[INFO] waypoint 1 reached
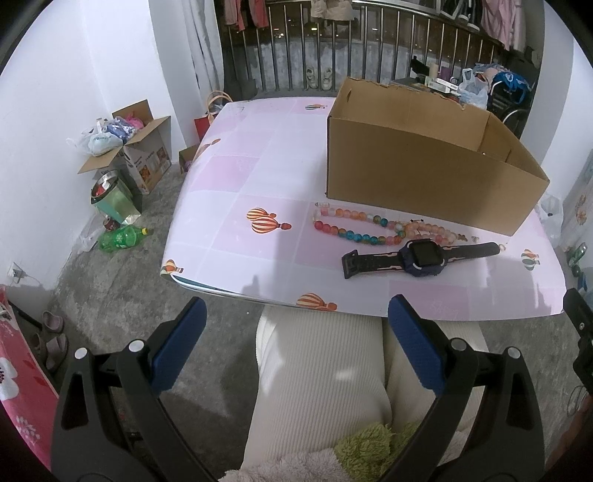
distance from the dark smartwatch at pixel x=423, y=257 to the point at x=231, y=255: 8.2 in
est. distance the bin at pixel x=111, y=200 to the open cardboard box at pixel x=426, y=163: 47.2 in
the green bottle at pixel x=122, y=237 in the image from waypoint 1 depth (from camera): 31.8 in
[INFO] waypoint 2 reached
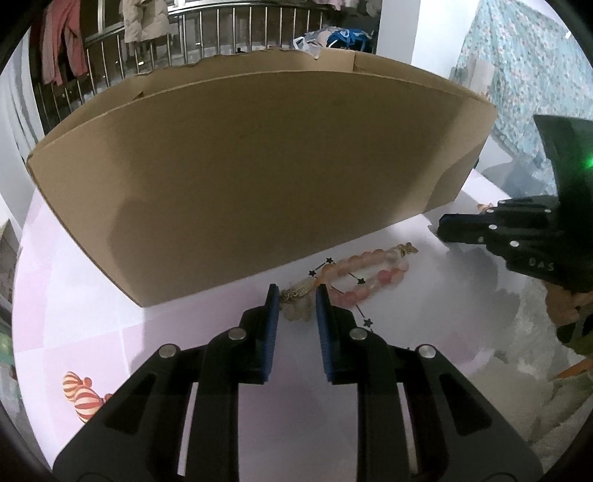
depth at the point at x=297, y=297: 5.1 in
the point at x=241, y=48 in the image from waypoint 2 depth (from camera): 59.8 in
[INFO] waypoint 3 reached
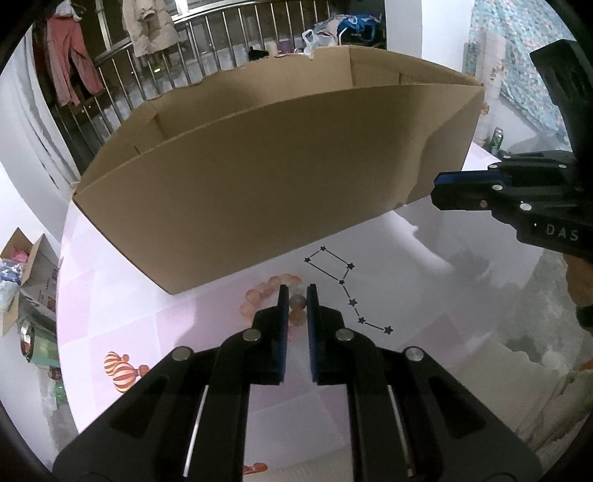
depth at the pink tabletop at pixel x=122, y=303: 6.3 in
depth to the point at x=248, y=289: 6.2 in
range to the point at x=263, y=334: 3.1 in
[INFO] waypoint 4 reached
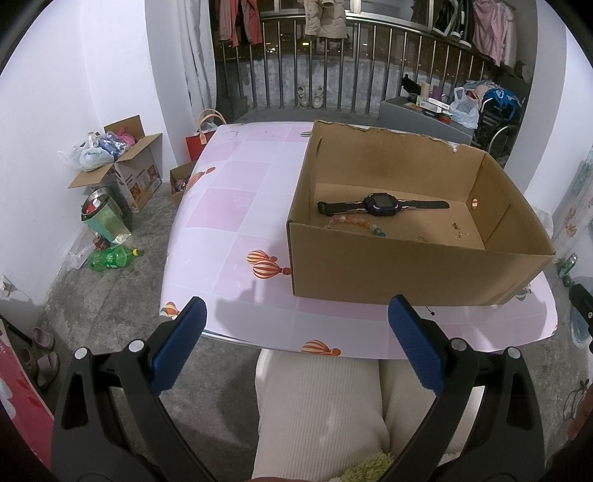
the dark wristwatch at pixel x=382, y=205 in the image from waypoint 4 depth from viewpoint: 12.6 in
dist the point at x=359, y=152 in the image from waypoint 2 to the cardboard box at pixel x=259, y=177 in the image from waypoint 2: 1.8 in
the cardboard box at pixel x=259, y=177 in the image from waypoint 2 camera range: 3.3 in
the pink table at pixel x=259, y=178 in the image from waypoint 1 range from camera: 12.9 in
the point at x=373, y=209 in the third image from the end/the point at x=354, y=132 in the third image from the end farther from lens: The point at x=373, y=209 in the third image from the end
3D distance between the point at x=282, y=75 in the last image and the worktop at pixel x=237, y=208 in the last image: 86.8 in
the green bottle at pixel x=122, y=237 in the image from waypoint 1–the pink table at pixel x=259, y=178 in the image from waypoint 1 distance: 34.8 in
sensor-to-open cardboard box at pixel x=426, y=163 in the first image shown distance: 8.1 in
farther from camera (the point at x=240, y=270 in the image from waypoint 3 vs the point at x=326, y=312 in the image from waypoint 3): The point at x=240, y=270 in the image from waypoint 3
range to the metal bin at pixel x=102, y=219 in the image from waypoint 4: 30.5 in
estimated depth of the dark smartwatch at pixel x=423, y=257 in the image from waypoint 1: 8.4 in
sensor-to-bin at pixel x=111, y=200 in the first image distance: 31.9 in
